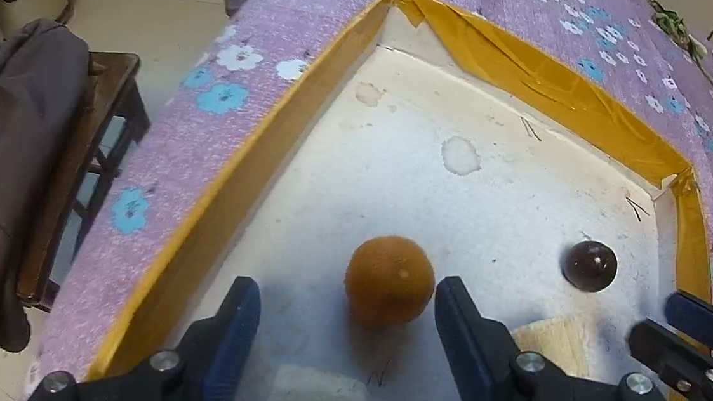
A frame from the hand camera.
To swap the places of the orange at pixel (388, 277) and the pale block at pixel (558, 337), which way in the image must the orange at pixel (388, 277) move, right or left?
right
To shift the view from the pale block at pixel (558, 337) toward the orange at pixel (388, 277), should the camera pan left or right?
left
